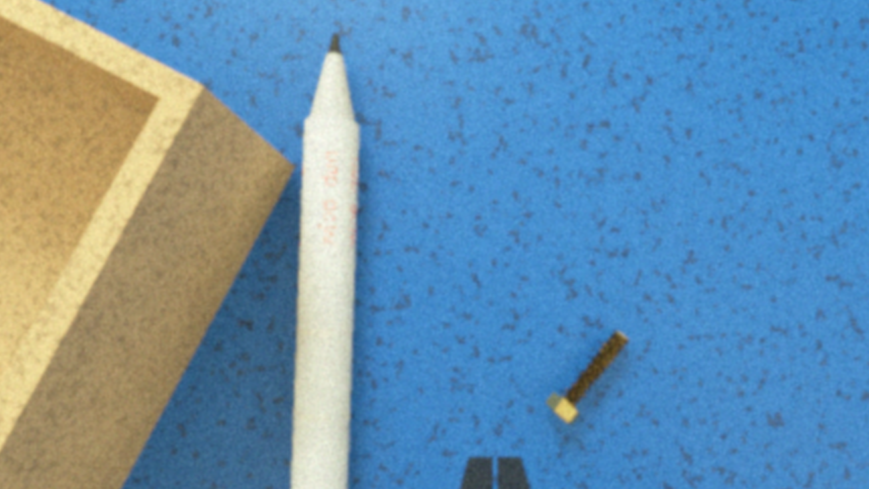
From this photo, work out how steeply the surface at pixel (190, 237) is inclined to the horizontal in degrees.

90

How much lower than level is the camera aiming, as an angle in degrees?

83

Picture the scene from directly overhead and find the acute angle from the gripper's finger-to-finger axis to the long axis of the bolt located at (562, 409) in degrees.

50

